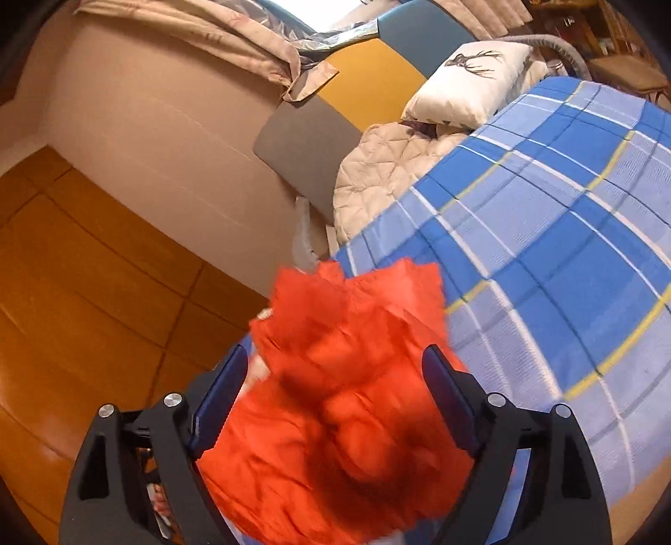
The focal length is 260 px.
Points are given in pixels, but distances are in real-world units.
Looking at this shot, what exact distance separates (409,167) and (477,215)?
542 mm

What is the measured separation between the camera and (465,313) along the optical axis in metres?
0.257

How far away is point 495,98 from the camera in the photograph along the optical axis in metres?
0.478

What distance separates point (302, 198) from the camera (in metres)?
1.110

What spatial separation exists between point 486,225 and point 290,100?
99.9cm

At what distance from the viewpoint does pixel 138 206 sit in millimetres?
1346

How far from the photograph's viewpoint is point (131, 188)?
1257 mm

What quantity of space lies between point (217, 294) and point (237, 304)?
0.161 meters

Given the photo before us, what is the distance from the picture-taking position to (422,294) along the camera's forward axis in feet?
0.851

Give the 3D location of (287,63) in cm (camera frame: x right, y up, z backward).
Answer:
(-21.1, 94.7, -81.5)

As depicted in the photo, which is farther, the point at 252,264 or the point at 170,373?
the point at 252,264

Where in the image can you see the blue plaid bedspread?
(566, 252)

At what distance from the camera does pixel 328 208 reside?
109.7 cm

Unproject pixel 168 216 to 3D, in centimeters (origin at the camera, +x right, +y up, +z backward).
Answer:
(-110.9, 43.3, -142.7)

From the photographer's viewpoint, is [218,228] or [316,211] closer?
[316,211]

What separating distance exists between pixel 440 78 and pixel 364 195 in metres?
0.490

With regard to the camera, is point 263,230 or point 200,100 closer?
point 200,100

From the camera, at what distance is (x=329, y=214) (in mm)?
1117
